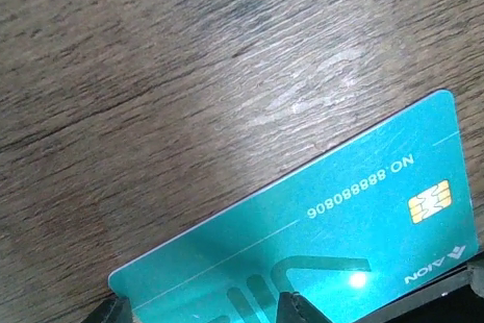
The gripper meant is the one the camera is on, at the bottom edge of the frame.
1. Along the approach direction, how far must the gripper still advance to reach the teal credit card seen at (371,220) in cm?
1.3 centimeters
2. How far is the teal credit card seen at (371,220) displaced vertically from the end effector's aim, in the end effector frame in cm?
up: 1.9 centimeters
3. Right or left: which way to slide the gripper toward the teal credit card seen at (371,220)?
right
